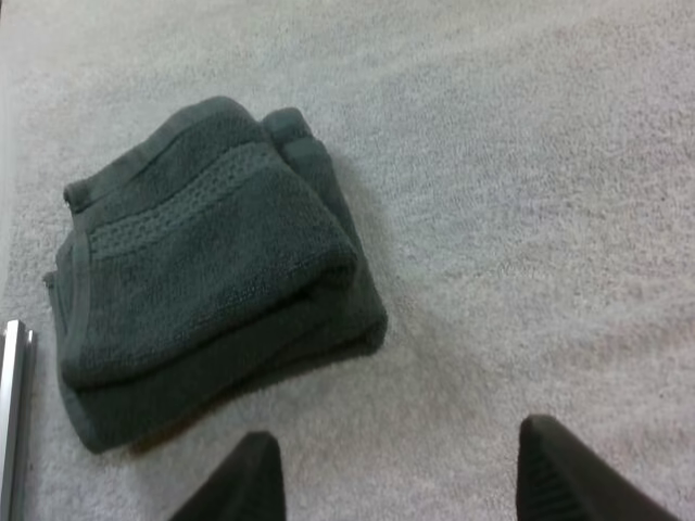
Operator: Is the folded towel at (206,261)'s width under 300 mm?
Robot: Yes.
